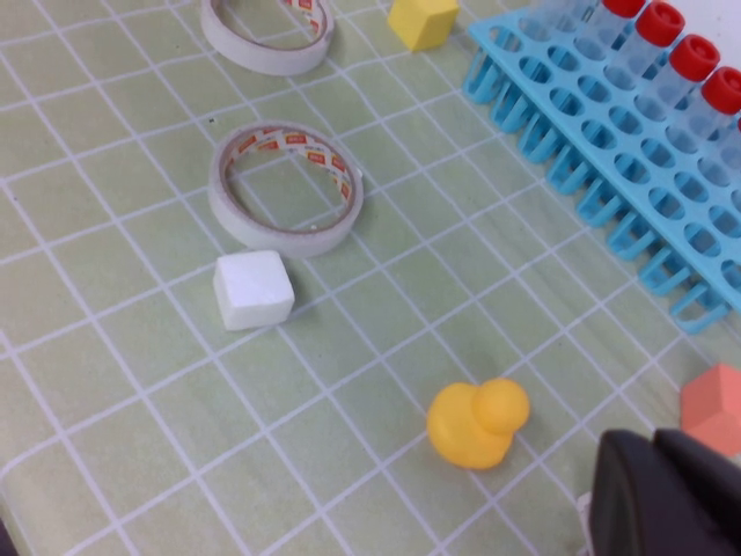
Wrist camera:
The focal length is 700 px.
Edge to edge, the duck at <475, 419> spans 5 cm.
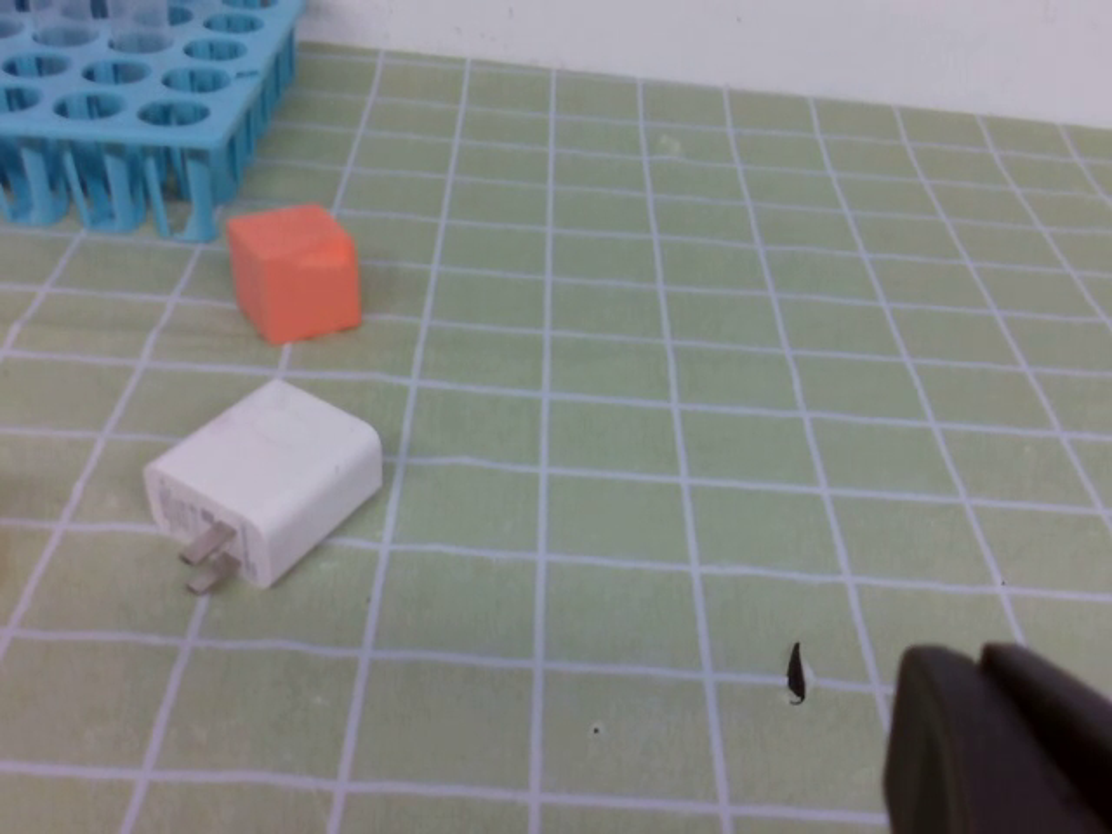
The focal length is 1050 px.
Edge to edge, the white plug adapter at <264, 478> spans 6 cm.
